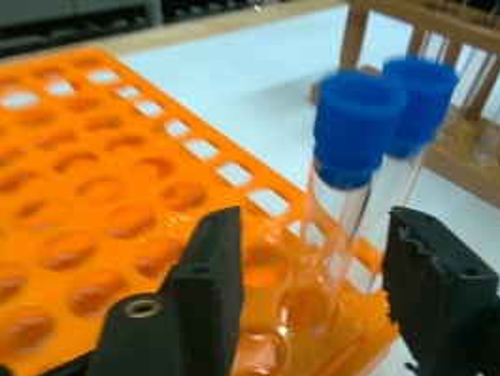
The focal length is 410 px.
**Question:** Determine whether the blue cap seen at (361, 101) is narrower than 3 cm.
**Answer:** Yes.

**Question:** Determine the length of the blue cap seen at (361, 101).
**Answer:** 2.2 cm.

**Question:** Tell me how far it is between the orange plastic rack seen at (55, 174) and the blue cap seen at (361, 101).
**Answer:** 13.5 cm.

